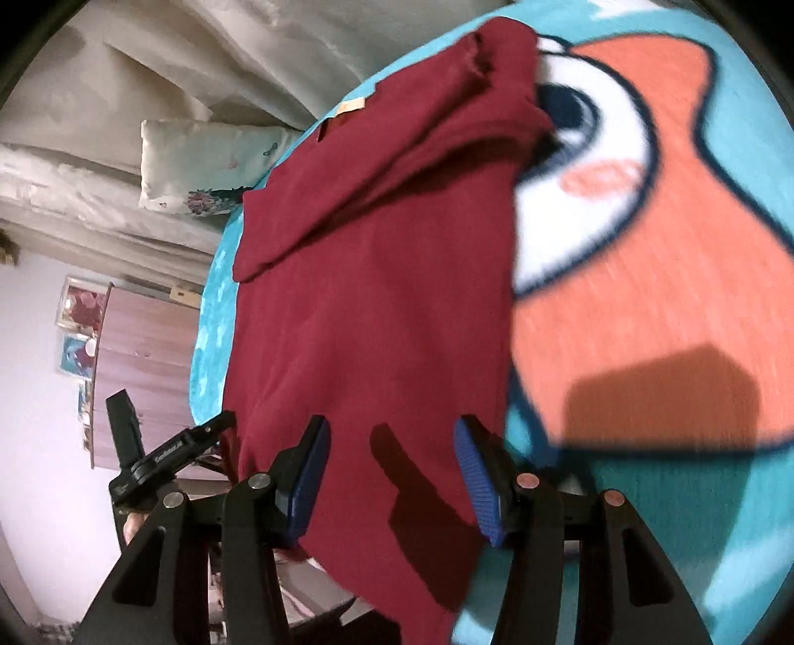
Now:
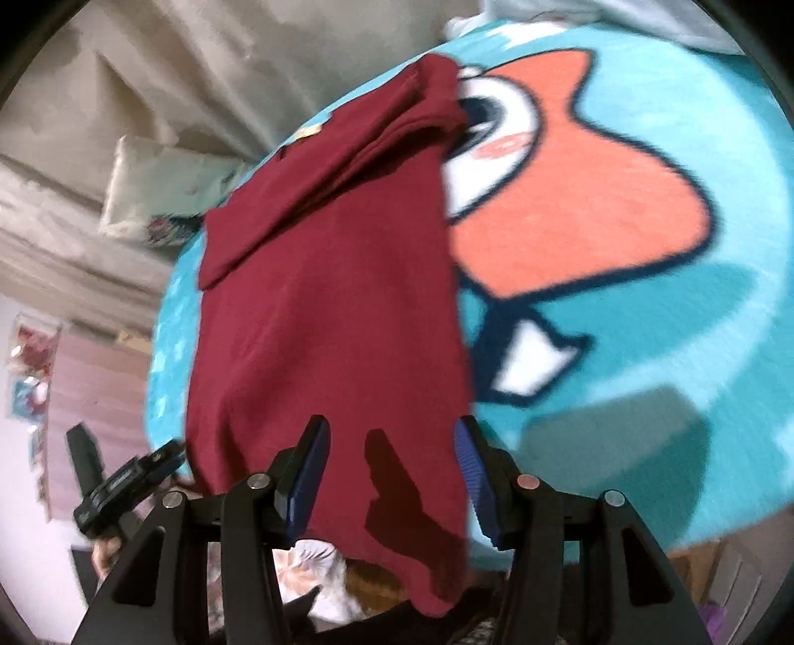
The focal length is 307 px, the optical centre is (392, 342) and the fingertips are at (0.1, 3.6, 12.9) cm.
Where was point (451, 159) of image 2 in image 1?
[529, 180]
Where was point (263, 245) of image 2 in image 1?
[298, 250]
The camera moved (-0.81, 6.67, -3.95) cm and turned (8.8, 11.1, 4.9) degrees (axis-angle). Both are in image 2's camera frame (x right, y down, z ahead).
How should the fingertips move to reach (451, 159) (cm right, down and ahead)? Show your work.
Match in image 1: (529, 180)
Lens distortion: too large to triangulate
Depth by eye ≈ 18.2 cm
Right of the camera ≈ 4.1 cm
Down from the camera ≈ -12.7 cm
Offset = (right, down, depth) − fingertips = (4.1, -12.7, 18.2) − (0.1, 3.6, 12.9) = (4.0, -16.3, 5.3) cm
Between the fingers? no
